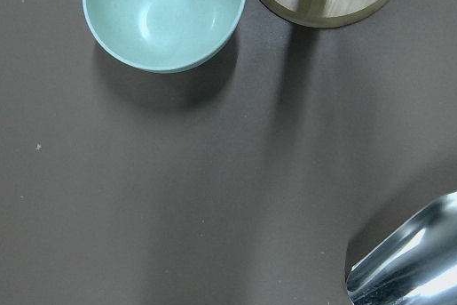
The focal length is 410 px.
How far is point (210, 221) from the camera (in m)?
0.361
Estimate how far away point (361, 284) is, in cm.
33.2
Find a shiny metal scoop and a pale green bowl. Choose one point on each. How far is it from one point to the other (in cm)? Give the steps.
Shiny metal scoop: at (426, 284), depth: about 32.0 cm
Pale green bowl: at (163, 1), depth: about 37.9 cm
Difference in the image plane: about 32.2 cm
Depth difference = 37.9 - 32.0 = 5.9 cm
Total distance = sqrt(difference in the image plane^2 + depth difference^2) = sqrt(32.2^2 + 5.9^2) = 32.7 cm
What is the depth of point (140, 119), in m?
0.378
